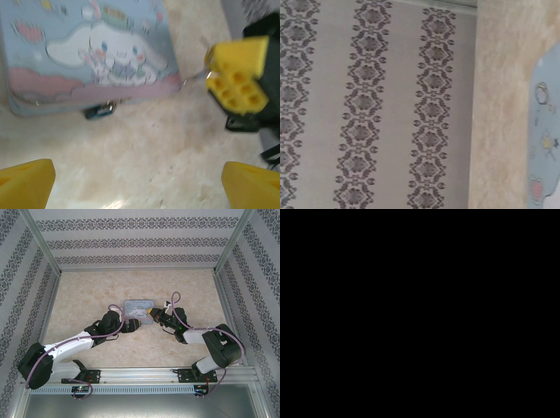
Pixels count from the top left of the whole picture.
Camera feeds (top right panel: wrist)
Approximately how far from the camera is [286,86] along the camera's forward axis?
2.552 ft

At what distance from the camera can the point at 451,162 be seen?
2.540 feet

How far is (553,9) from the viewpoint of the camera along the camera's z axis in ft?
1.342

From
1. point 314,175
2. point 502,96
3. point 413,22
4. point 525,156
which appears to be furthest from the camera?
point 413,22

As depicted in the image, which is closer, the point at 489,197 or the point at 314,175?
the point at 489,197

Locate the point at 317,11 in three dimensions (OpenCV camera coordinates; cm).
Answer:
(-19.4, -17.8, 82.0)

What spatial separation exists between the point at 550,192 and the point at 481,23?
23.27 inches

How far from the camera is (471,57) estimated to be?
0.833 metres

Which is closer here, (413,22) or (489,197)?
(489,197)

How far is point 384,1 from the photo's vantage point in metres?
0.843

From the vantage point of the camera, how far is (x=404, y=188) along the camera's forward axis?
0.754 m

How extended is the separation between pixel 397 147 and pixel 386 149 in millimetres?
19

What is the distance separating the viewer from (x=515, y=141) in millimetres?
482

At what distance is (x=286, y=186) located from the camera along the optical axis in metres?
0.734

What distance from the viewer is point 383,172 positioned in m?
0.758

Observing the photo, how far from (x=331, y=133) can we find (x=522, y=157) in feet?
1.388

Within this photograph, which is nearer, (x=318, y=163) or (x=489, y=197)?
(x=489, y=197)

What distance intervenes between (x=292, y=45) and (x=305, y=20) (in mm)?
56

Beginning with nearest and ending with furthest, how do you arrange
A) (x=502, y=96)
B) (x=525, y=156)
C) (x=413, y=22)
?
(x=525, y=156)
(x=502, y=96)
(x=413, y=22)

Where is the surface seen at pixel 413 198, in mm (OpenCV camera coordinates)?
(-13, 180, 750)

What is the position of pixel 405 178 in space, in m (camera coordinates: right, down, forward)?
(-0.028, 0.142, 0.759)

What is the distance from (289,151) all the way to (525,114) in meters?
0.468

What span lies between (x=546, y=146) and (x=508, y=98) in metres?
0.330
